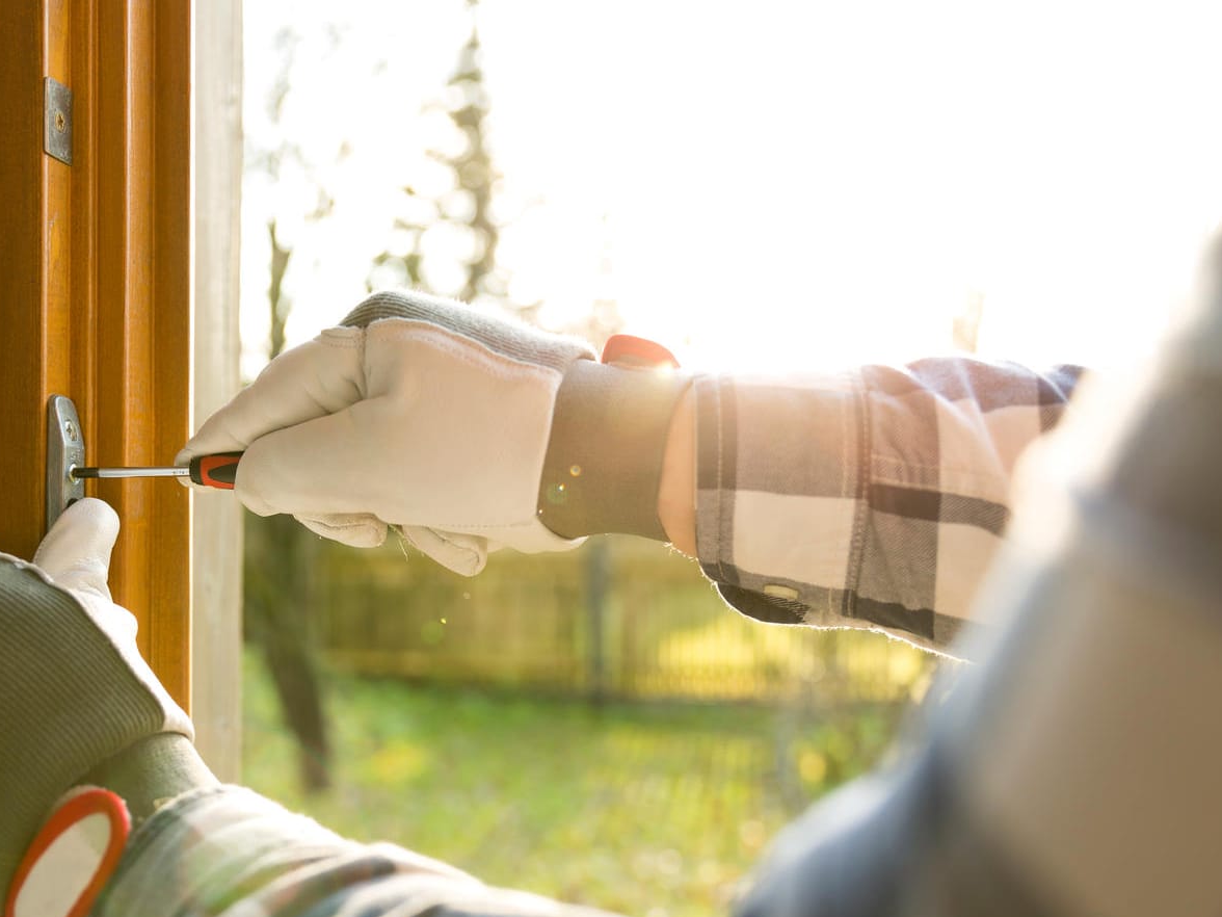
Do you know how wide the white leather work glove near 441,433 is?
=> about 11.6cm
How long is the metal strike plate near 63,456 from one end to the other?
=> about 5.5cm
Tell me how far into the scene the metal strike plate near 63,456 sits, measured from the camera.
=> about 57.4cm
